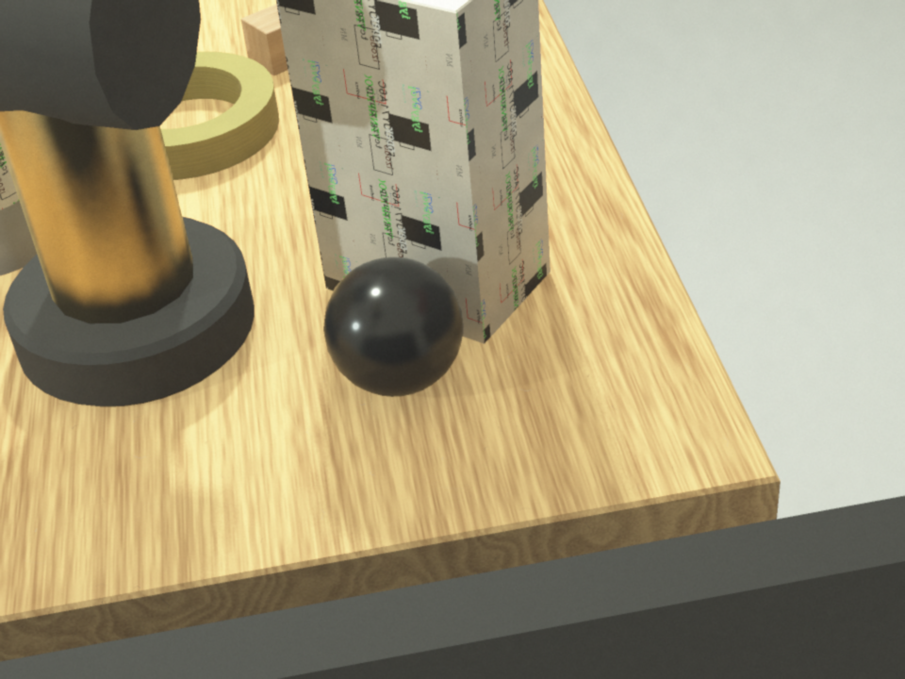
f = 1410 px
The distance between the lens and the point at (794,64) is 247.1 centimetres.
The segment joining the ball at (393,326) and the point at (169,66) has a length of 15.4 centimetres.
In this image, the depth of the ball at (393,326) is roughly 64.1 centimetres.
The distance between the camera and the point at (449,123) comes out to 63.3 centimetres.
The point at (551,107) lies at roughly 88.2 centimetres from the camera.
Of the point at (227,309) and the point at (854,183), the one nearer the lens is the point at (227,309).
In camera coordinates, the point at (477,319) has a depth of 70.1 centimetres.
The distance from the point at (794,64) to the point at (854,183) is 37.8 centimetres.
